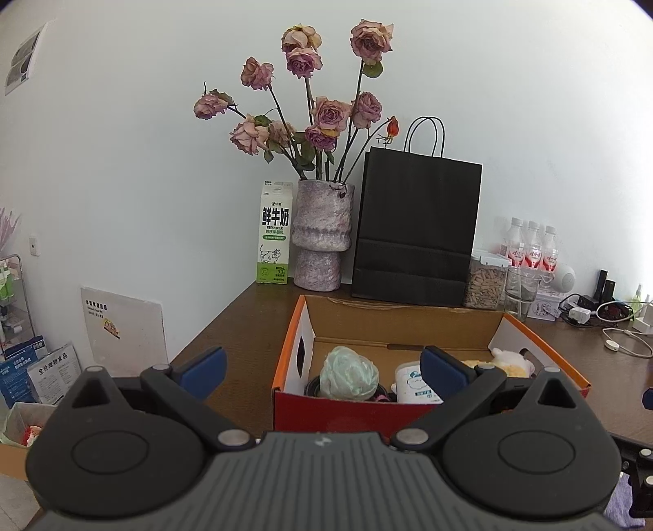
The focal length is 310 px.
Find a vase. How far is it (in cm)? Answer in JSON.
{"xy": [323, 205], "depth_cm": 62.2}
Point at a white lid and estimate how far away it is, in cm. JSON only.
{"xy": [488, 259], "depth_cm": 61.5}
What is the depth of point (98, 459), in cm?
4.1
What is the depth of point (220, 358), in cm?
12.8
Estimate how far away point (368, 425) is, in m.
0.219
